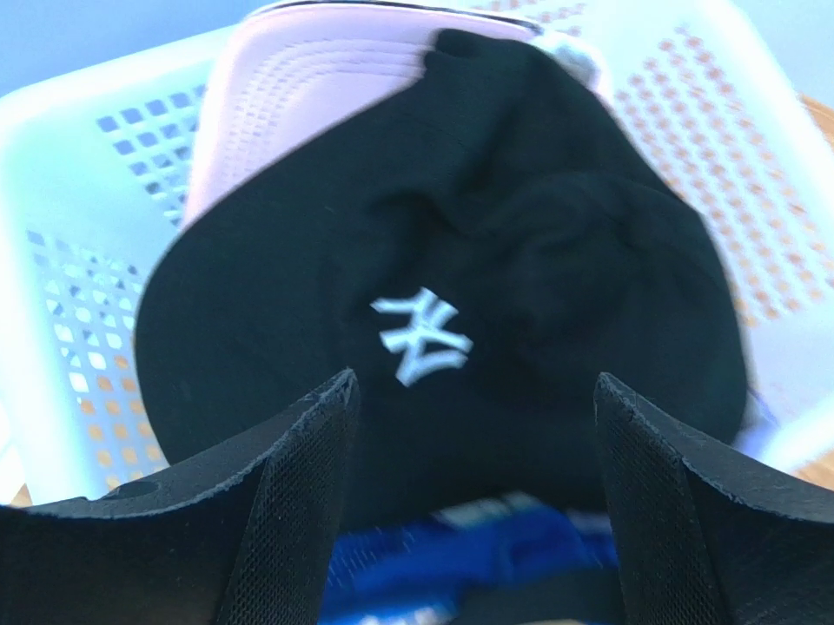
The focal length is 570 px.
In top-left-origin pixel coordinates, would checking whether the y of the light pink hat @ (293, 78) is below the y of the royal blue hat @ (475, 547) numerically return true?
yes
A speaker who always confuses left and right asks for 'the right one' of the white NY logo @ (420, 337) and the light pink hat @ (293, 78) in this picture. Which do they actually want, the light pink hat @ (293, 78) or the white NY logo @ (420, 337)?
the light pink hat
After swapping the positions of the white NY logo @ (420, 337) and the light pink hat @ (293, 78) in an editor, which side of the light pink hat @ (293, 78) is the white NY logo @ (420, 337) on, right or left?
left
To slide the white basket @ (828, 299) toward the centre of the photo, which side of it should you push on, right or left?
right
